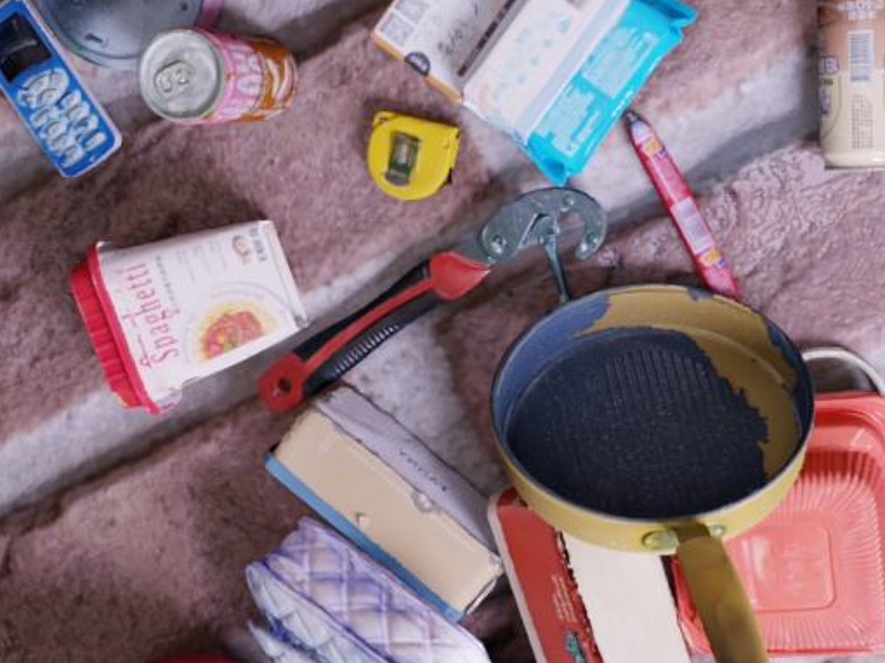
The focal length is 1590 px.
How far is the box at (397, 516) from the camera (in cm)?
105.5
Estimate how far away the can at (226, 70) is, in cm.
99.7
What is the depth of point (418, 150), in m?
1.034
